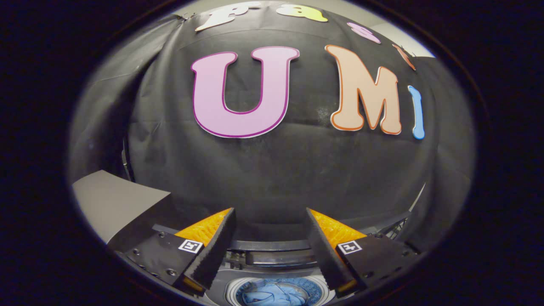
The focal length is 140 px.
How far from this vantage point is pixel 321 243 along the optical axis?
8.1 cm

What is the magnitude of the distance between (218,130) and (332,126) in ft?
0.966

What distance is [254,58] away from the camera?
26.7 centimetres

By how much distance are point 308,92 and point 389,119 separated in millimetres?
285

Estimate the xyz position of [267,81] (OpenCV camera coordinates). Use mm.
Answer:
(-17, -210, 285)

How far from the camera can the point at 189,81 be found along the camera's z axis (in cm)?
28.9

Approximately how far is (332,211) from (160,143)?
25.11 inches

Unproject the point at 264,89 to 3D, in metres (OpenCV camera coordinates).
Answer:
(-0.025, -0.187, 0.293)

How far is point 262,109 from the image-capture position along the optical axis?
1.023ft

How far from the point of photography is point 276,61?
0.867 feet

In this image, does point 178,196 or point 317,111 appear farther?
point 178,196

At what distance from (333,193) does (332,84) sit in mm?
350

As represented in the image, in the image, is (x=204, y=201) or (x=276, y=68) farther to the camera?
(x=204, y=201)

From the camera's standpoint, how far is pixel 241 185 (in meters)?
0.388

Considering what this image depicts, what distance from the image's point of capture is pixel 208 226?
0.095 metres

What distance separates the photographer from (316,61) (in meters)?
0.261

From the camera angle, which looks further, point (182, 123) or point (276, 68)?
point (182, 123)
